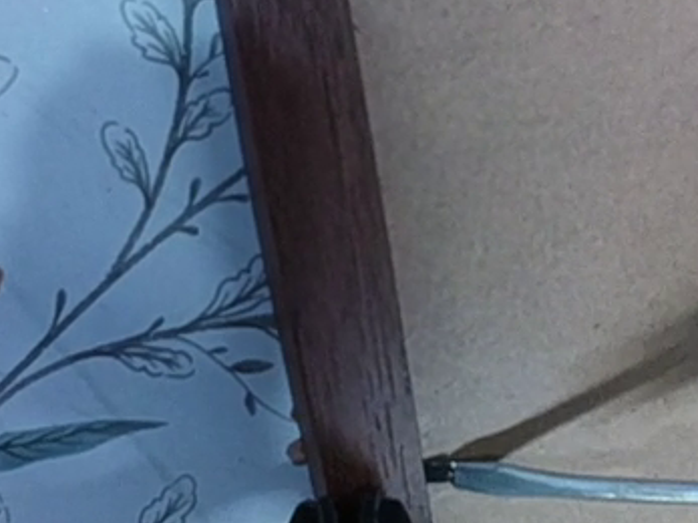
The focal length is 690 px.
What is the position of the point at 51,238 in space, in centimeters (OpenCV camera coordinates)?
(-4.2, -0.3, 9.2)

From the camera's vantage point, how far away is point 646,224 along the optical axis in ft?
0.369

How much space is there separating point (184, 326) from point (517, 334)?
5.2 cm

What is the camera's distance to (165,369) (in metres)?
0.101

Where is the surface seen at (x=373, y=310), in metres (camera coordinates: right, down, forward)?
(0.003, 0.007, 0.095)

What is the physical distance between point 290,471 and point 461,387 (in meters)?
0.031

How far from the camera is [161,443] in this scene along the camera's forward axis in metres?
0.103

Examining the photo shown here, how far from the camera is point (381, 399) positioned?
0.323 ft

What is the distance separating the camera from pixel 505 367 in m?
0.109

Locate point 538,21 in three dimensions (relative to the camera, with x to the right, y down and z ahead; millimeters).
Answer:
(29, -37, 98)

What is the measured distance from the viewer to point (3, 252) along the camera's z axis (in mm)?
90

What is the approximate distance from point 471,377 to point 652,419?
0.044 meters

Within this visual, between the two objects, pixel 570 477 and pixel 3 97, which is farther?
pixel 570 477

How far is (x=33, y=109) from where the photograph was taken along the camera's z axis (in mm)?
87

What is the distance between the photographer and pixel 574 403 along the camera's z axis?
0.116m

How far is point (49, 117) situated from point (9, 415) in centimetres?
4.6

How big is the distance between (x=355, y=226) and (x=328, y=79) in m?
0.020

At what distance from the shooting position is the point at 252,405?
106 millimetres

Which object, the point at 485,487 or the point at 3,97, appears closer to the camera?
the point at 3,97

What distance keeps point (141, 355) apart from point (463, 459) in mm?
54
